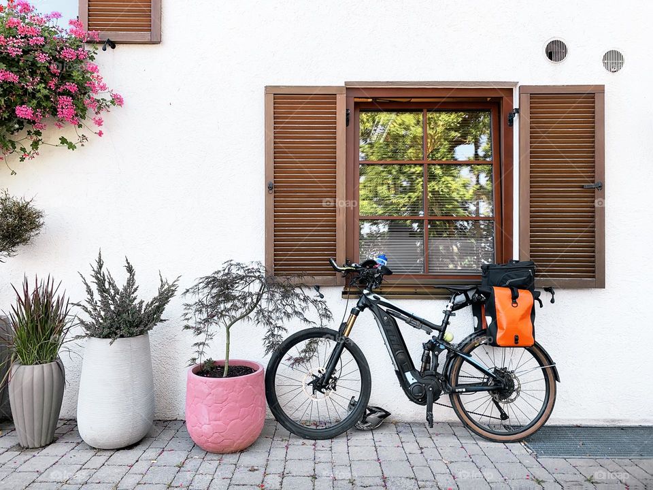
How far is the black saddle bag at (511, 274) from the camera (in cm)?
310.5
